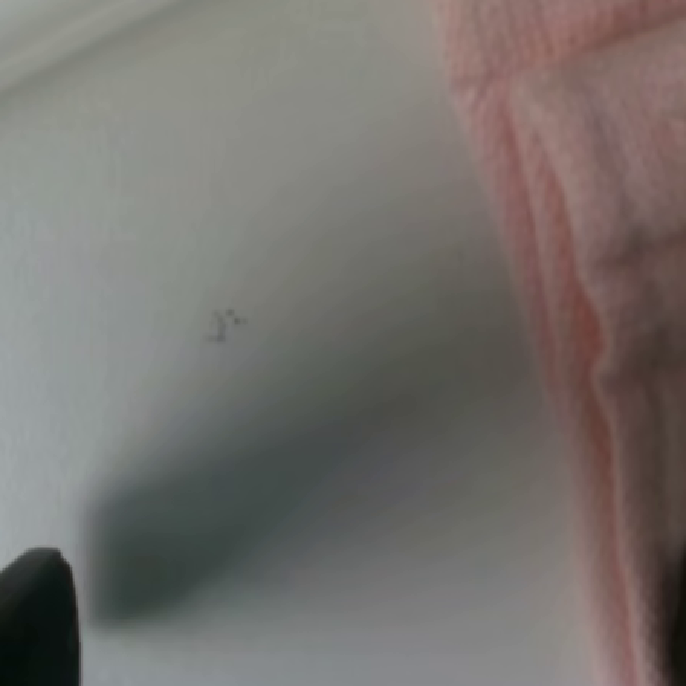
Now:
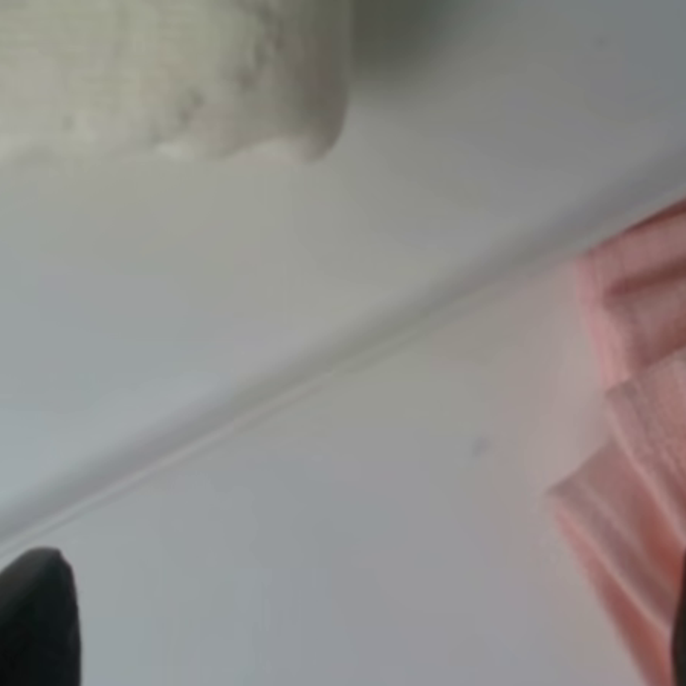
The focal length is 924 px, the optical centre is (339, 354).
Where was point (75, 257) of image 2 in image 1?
out of view
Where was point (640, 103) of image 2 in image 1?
out of view
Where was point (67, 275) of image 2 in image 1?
out of view
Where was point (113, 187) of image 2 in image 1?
out of view
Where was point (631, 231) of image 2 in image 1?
out of view
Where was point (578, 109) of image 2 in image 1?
out of view
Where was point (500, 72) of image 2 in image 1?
out of view
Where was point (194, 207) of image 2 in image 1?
out of view
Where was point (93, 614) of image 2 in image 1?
out of view
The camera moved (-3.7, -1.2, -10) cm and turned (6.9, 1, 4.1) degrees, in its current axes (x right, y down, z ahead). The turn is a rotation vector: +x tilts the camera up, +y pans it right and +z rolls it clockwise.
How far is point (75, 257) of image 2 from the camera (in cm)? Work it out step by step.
Same point in image 1: out of view, so can't triangulate
Depth by eye ≈ 19.5 cm
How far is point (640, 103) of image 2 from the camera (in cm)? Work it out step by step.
Same point in image 1: out of view, so can't triangulate
Depth by eye ≈ 19.3 cm
